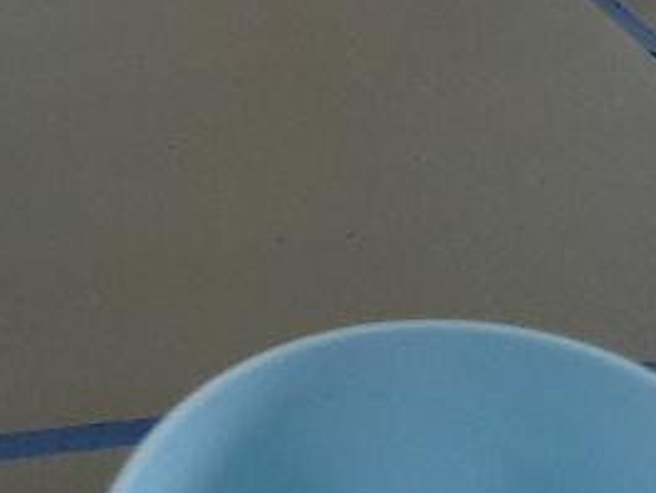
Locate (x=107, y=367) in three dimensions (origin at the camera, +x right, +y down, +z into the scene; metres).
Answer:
(-0.056, 0.031, 0.297)

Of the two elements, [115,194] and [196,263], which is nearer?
[196,263]

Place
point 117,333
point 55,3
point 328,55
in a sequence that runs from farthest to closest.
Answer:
point 55,3
point 328,55
point 117,333

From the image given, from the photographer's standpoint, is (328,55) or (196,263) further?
(328,55)

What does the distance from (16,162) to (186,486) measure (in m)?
0.27

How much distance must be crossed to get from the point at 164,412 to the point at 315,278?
68 mm

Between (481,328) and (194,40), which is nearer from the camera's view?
(481,328)

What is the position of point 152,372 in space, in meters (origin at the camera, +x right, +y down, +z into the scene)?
(-0.044, 0.032, 0.293)

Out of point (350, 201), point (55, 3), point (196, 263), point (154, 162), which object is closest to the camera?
point (196, 263)

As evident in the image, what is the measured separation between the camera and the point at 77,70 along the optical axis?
0.48 metres

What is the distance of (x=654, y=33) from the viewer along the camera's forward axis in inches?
19.11

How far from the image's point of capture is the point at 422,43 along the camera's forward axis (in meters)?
0.49

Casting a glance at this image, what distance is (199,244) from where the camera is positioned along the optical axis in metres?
0.35

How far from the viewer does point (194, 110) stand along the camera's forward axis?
0.44m

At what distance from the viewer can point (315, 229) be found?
35.3 cm

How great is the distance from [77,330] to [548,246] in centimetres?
13.6

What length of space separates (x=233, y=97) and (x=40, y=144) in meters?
0.08

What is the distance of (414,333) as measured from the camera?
0.17 meters

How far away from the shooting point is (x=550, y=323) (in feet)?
0.99

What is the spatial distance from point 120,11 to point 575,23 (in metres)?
0.21

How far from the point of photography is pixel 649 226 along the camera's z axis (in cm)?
34.4

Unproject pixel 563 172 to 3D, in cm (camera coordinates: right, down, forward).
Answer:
(7.8, -2.5, 37.7)

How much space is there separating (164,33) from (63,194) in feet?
0.51
